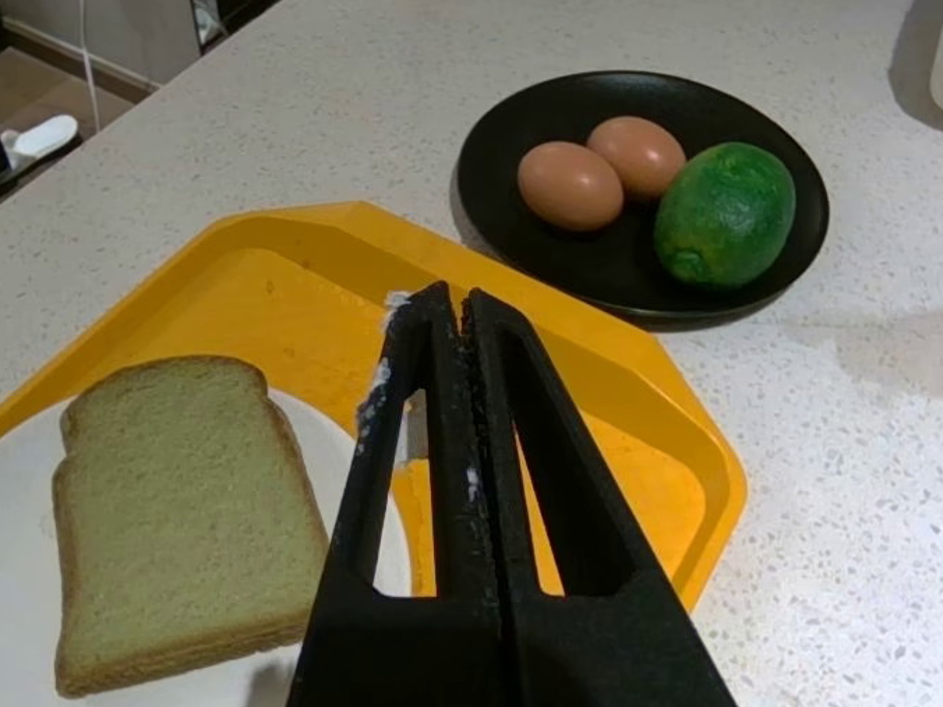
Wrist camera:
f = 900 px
> check: width of the bread at (189, 525) < 80 millimeters? Answer yes or no.
No
> Please estimate how far the bread at (189, 525) lies from the yellow tray at (264, 294). [mm] Tell me briefly.
Best guess: 148 millimeters.
